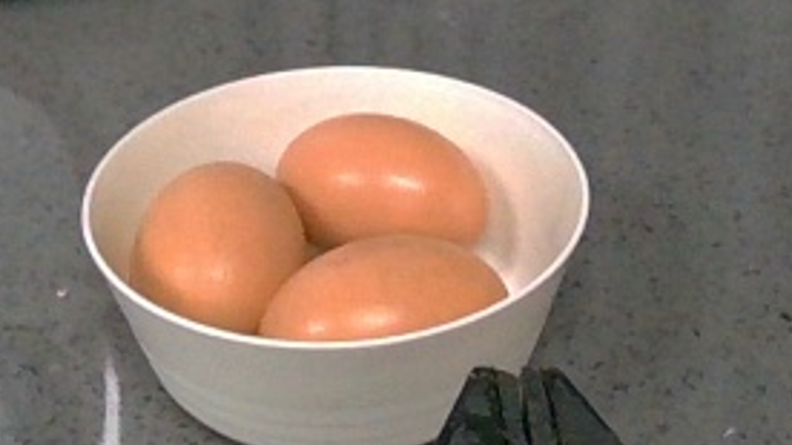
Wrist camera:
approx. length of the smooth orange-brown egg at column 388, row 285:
1.9 inches.
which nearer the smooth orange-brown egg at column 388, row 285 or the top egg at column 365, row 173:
The smooth orange-brown egg.
